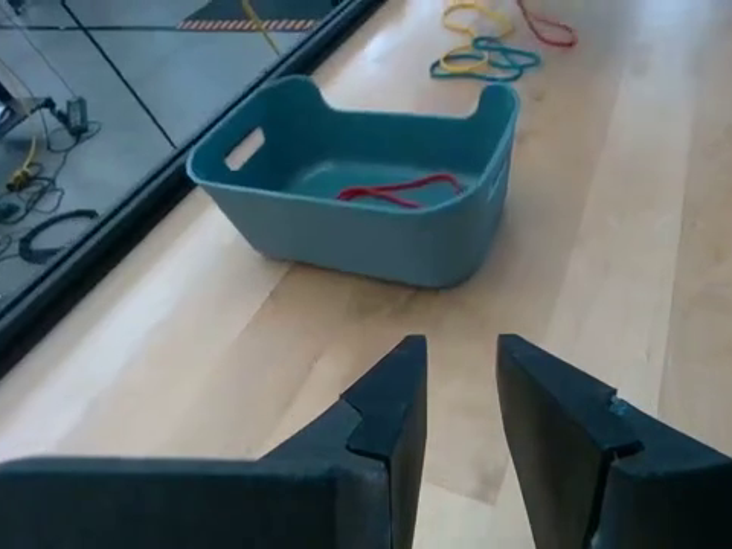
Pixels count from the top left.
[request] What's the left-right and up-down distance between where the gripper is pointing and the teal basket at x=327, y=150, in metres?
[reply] That's 0.068 m to the left and 0.026 m up.
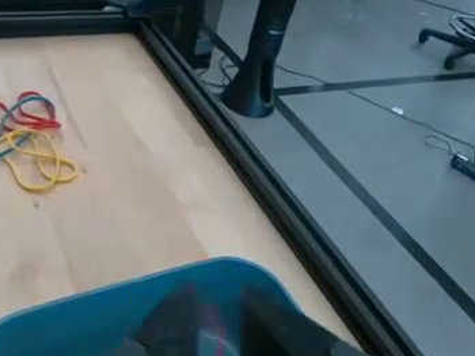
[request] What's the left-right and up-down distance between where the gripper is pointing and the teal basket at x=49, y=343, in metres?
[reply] That's 0.073 m to the left and 0.073 m down.
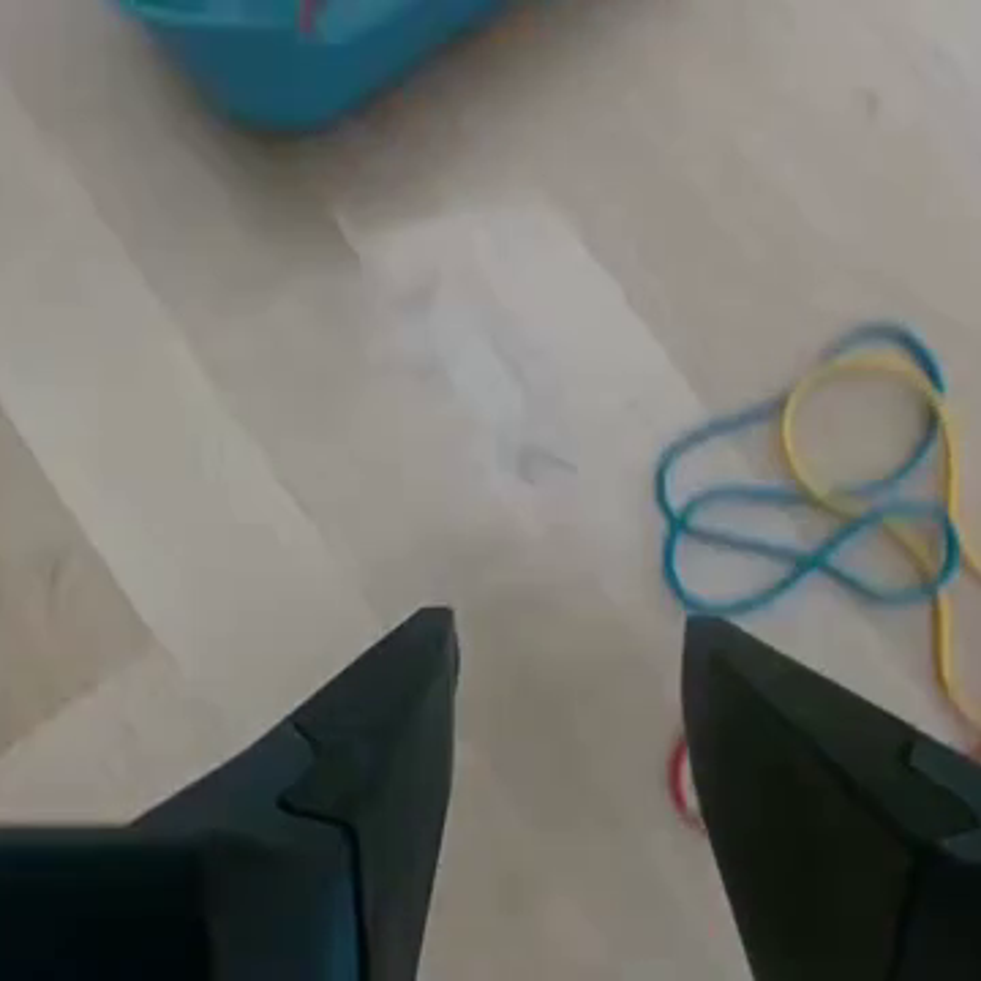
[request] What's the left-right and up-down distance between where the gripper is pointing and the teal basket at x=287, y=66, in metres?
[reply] That's 0.054 m to the left and 0.076 m up.
